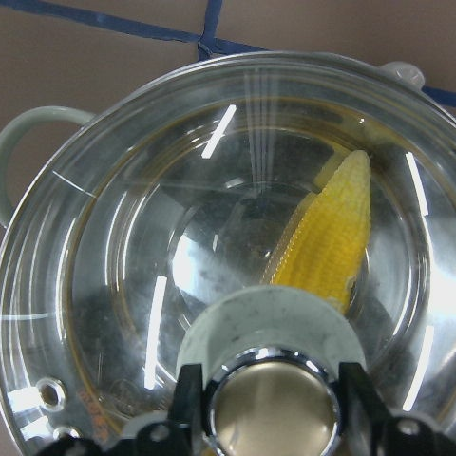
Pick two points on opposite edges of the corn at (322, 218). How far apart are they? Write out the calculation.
Physical size: about 4.3 cm
Opposite edges: (297, 208), (368, 238)
Size in pixels = sqrt((368 - 297)^2 + (238 - 208)^2) = 77 px
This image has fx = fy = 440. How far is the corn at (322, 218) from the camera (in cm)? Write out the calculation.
Distance from the camera = focal length * physical size / size in pixels = 440 * 4.3 / 77 = 24.6 cm
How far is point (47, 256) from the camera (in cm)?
20.0
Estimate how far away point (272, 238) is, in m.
0.264
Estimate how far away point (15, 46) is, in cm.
31.9
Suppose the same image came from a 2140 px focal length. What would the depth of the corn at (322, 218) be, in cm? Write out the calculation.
Distance from the camera = focal length * physical size / size in pixels = 2140 * 4.3 / 77 = 119.5 cm
